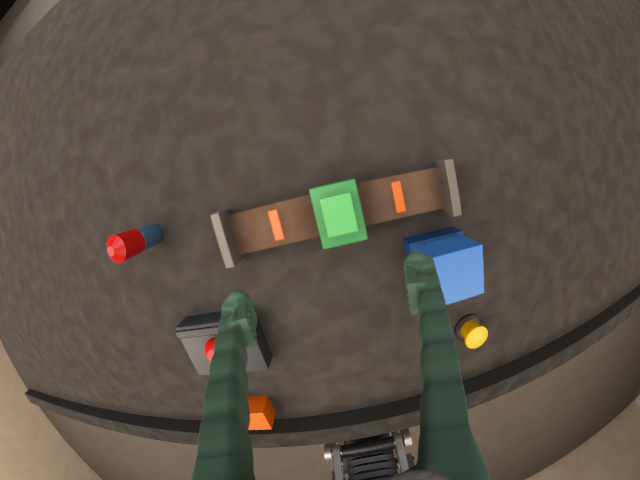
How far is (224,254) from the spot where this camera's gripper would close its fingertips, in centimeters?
29.0

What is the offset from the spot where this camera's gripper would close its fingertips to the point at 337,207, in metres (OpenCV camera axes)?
(0.019, -0.075, 0.200)

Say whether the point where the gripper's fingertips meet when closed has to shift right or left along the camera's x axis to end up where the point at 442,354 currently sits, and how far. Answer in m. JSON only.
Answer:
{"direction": "right", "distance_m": 0.033}

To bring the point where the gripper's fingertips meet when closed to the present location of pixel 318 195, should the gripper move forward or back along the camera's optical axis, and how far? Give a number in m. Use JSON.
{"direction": "forward", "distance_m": 0.204}

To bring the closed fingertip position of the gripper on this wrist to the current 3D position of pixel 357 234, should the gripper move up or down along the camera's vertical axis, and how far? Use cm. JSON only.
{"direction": "up", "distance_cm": 3.9}

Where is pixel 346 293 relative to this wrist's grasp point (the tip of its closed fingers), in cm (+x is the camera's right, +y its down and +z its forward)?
(4.3, 6.6, 31.9)

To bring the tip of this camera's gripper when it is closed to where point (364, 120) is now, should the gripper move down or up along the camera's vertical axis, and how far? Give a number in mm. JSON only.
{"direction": "up", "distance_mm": 229}

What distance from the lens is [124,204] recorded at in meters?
0.460

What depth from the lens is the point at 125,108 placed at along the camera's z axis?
416 mm

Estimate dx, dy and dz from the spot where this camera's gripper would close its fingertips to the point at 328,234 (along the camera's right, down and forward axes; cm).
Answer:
(0.7, -3.9, 20.9)

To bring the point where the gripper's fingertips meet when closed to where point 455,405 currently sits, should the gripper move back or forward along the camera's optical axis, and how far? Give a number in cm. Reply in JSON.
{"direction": "back", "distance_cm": 11.7}

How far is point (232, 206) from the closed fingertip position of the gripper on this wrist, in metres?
0.340

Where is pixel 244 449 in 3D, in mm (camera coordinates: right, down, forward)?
(-21, 59, 60)

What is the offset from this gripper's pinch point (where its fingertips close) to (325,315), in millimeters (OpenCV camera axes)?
(5, 110, 330)

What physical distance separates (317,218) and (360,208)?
0.061 meters

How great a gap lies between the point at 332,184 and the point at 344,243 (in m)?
0.085

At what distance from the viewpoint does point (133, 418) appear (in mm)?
584

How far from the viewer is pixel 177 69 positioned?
40.1cm

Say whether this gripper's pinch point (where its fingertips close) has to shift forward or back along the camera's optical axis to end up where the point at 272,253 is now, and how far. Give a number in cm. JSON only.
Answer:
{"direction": "forward", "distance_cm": 30.5}

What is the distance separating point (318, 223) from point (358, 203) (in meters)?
0.062
